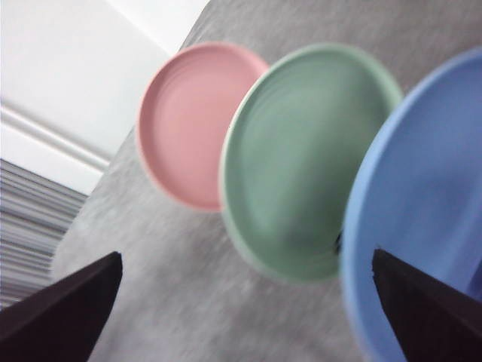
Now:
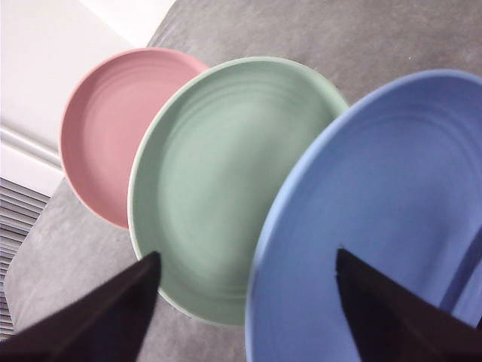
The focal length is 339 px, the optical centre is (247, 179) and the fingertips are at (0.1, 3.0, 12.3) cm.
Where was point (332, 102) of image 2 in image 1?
[385, 87]
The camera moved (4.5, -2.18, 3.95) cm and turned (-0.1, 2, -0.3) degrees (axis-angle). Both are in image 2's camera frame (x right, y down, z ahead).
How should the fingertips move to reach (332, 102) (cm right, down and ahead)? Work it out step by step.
Same point in image 1: (385, 87)
Lens distortion: small
Corrected for the turn = (385, 87) rotated by (0.1, -2, 0.3) degrees = (372, 88)
Parallax in x = 372 - 332 = 40 px
Pixels from centre = 372 - 247 = 125 px
Depth = (focal length * move right - pixels from centre * move ahead) / parallax = (339 * 4.5 - 125 * 3.95) / 40 = (1525.5 - 493.75) / 40 = 1031.75 / 40 = 25.8 cm
Right of the camera = (x - centre x) * depth / focal length = (332 - 247) * 25.8 / 339 = 6.5 cm
Down from the camera = (y - centre y) * depth / focal length = (102 - 179) * 25.8 / 339 = -5.9 cm
Offset = (right, down, depth) - fingertips = (6.5, -5.9, 25.8) - (0.1, 3.0, 12.3) = (6.4, -8.9, 13.5) cm
Between the fingers? no
